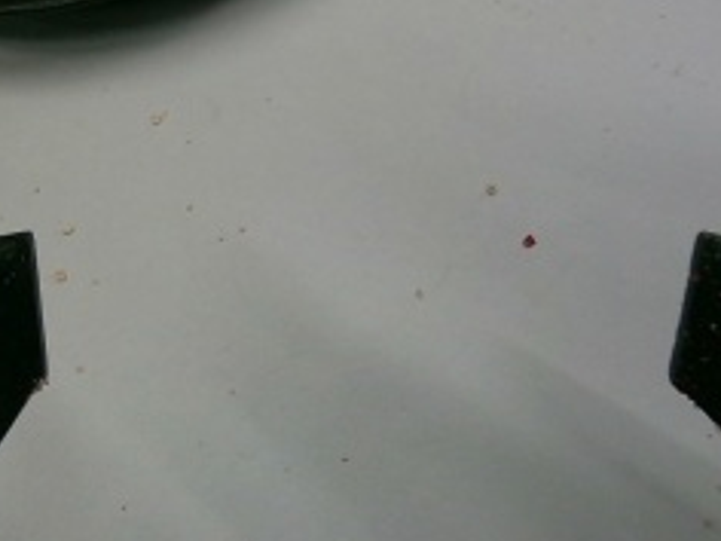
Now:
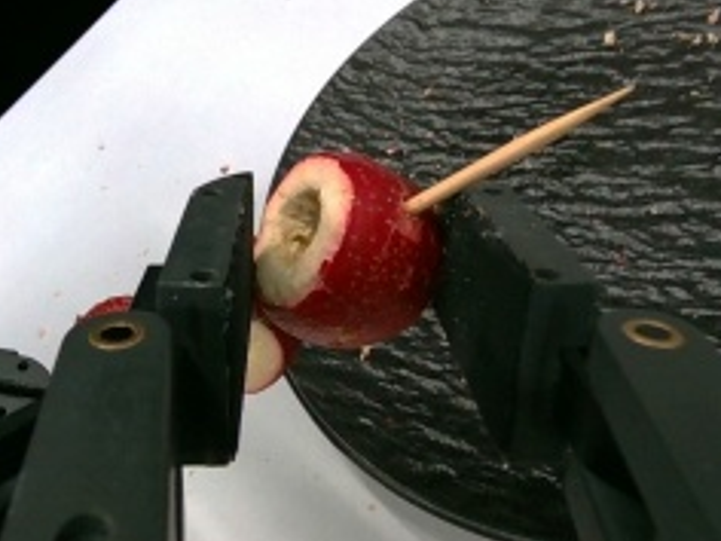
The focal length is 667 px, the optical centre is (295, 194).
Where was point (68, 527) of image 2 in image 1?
on the gripper
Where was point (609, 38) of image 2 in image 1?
out of view
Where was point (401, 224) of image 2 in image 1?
moved
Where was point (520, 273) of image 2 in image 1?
on the gripper
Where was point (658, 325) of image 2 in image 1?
on the gripper
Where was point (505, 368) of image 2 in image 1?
on the gripper
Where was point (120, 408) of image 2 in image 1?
on the gripper
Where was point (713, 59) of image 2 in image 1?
out of view
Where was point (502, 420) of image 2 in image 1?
on the gripper
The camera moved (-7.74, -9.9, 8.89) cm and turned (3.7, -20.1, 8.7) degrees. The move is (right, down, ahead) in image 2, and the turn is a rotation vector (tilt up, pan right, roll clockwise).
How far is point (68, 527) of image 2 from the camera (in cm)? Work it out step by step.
Match in image 1: it moves with the camera, so can't triangulate
Depth ≈ 4.7 cm
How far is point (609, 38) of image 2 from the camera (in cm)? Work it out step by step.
Match in image 1: out of view, so can't triangulate
Depth ≈ 21.0 cm
